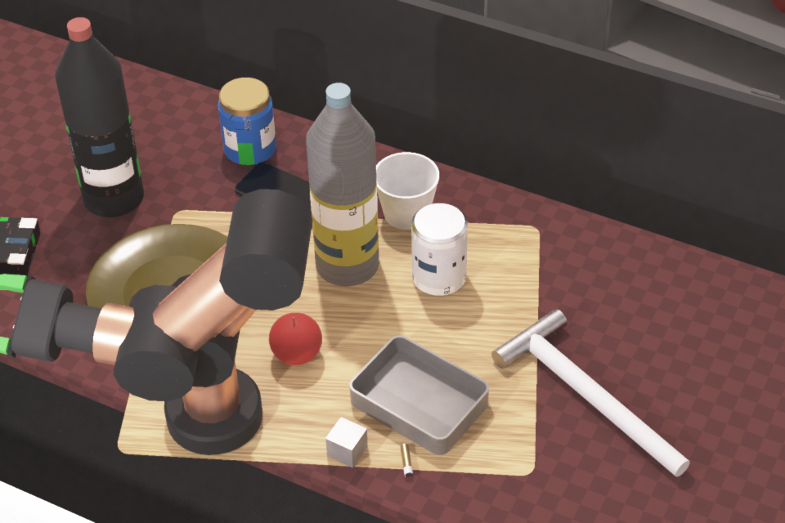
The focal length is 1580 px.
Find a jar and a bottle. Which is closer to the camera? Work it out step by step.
Jar: at (247, 121), depth ≈ 223.7 cm
Bottle: at (343, 191), depth ≈ 200.8 cm
Compare the depths: 200.8 < 223.7
Answer: bottle
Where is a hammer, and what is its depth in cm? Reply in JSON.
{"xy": [586, 386], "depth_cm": 198.4}
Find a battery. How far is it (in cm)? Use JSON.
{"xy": [406, 460], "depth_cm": 192.7}
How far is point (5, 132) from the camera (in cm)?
236.4
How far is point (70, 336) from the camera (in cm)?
181.7
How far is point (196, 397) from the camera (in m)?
1.905
